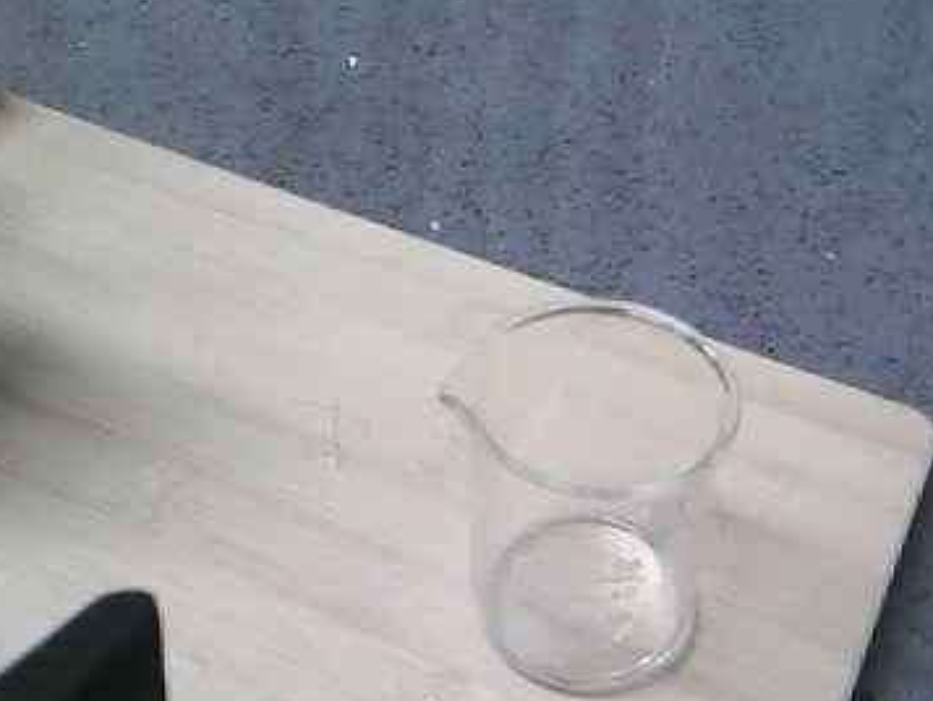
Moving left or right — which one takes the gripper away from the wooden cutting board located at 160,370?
Right
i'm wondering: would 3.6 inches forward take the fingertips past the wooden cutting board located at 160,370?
No
